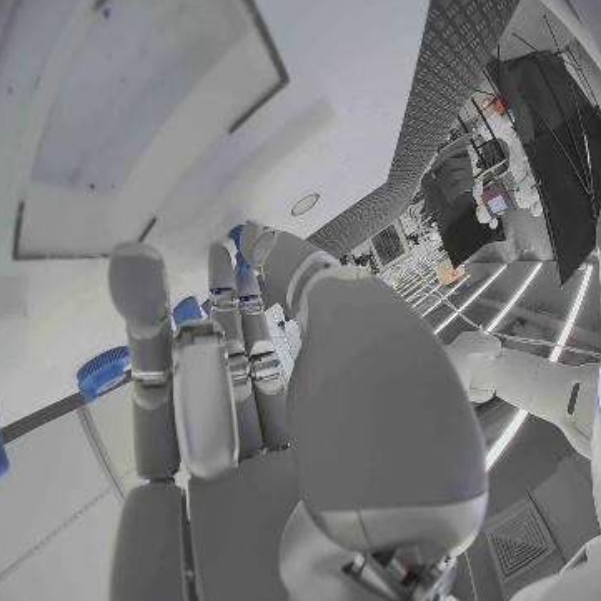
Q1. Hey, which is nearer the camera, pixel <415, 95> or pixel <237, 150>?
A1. pixel <237, 150>

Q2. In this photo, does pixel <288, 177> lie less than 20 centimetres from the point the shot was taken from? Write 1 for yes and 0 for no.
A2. 1

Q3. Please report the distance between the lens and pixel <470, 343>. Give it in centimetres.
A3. 37.1 centimetres

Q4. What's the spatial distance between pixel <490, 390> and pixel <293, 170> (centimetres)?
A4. 49.2 centimetres

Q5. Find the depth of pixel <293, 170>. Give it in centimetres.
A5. 11.2 centimetres

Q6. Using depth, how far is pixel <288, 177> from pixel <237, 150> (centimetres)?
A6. 4.5 centimetres

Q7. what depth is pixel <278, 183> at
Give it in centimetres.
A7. 11.4 centimetres

